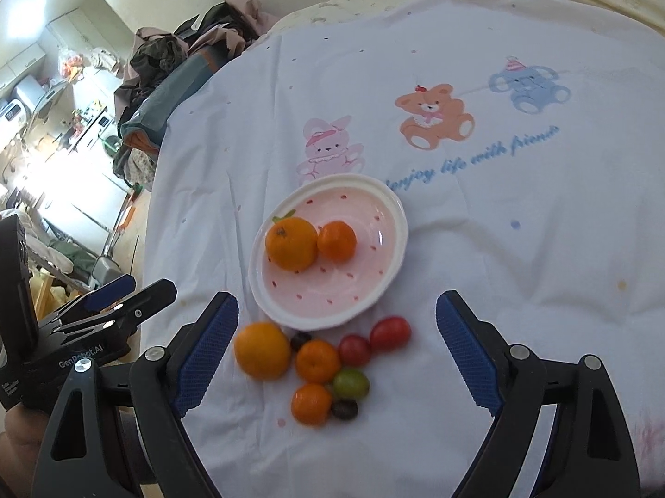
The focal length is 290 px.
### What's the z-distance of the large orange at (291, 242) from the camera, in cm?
approximately 30.9 centimetres

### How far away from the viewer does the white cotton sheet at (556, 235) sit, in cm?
approximately 21.3 centimetres

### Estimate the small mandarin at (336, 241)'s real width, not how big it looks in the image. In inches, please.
approximately 1.7 inches

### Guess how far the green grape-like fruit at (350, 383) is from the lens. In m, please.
approximately 0.220 metres

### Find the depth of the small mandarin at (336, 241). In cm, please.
approximately 29.9 centimetres

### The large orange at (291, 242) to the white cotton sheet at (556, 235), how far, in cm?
approximately 27.6 centimetres

